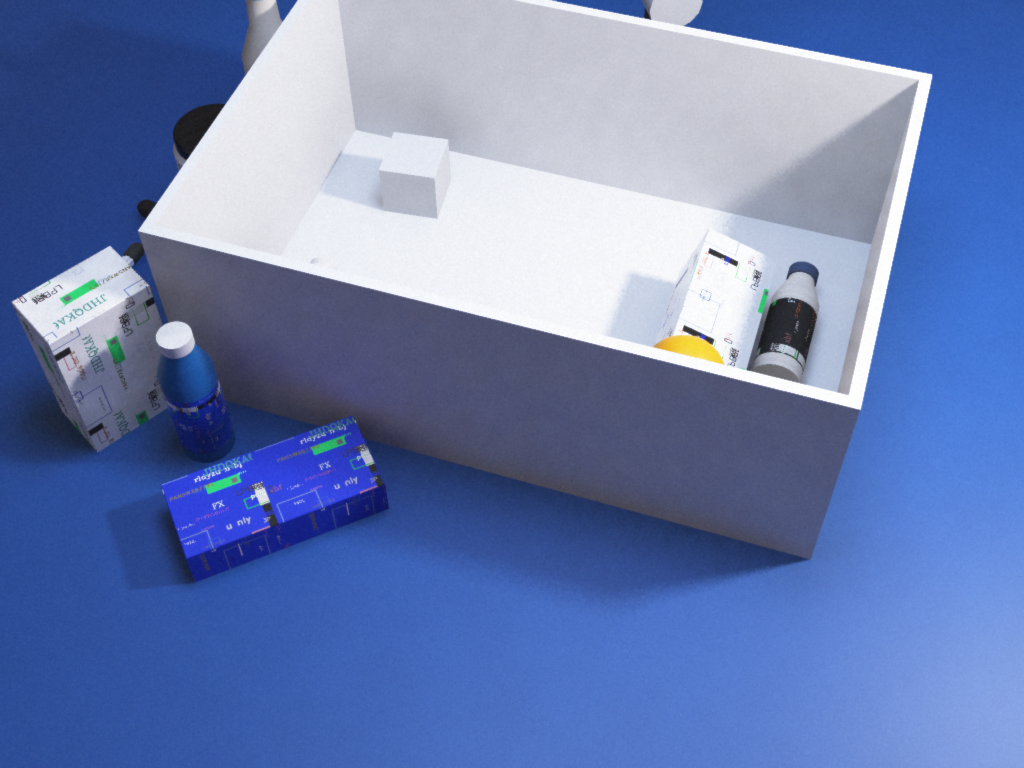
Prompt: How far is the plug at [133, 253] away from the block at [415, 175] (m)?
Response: 0.30 m

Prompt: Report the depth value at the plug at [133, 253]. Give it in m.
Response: 1.37 m

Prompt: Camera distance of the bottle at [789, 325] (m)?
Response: 1.26 m

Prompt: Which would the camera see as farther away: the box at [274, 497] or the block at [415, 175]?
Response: the block

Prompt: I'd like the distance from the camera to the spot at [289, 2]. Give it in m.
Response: 1.65 m

